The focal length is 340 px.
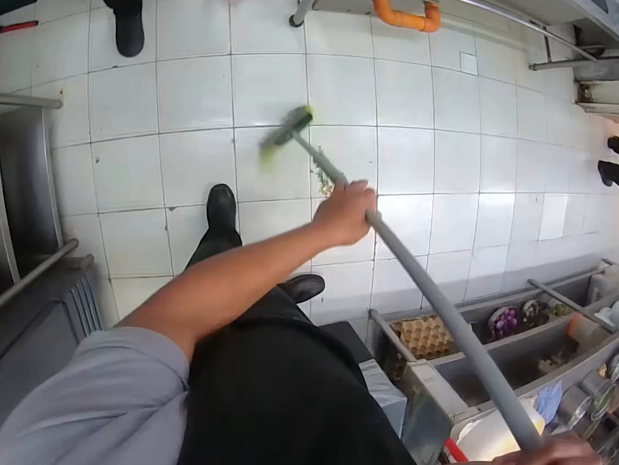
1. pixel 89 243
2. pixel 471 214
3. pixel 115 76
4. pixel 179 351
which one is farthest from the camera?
pixel 471 214

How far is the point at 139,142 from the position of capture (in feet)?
4.041

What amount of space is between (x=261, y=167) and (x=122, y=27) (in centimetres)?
84.3

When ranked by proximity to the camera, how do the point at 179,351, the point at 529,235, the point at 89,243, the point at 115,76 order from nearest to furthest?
the point at 179,351
the point at 115,76
the point at 89,243
the point at 529,235

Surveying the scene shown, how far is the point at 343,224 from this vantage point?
54.6cm

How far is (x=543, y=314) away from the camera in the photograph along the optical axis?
175.5 centimetres

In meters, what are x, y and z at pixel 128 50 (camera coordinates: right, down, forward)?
(-0.697, -0.741, 1.084)

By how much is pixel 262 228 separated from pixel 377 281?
2.178 ft

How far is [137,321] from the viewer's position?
0.360 meters

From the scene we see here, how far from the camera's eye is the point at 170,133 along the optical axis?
4.104ft

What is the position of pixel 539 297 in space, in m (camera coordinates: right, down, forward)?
(1.556, 0.420, 1.872)

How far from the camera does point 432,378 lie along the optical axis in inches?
42.34

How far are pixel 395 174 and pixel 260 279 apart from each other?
1.213 meters

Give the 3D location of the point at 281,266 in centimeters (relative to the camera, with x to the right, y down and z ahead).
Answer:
(-3.8, 4.6, 46.8)

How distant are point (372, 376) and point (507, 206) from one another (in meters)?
1.261

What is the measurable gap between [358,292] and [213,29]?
135.5 cm

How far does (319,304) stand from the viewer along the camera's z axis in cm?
158.3

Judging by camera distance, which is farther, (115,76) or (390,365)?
(390,365)

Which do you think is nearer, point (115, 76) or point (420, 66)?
point (115, 76)

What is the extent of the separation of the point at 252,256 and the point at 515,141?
6.010ft

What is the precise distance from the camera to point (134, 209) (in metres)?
1.289

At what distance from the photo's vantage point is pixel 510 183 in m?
1.694
